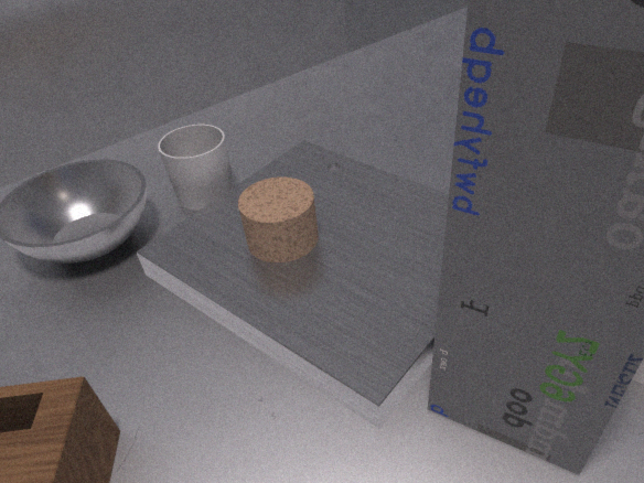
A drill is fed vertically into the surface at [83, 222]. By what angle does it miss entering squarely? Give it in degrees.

1°

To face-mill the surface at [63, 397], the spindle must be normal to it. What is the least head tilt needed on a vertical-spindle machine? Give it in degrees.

0°

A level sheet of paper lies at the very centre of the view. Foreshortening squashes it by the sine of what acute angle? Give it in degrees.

41°

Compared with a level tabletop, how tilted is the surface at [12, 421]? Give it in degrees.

90°

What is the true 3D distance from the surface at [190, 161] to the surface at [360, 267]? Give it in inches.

6 inches

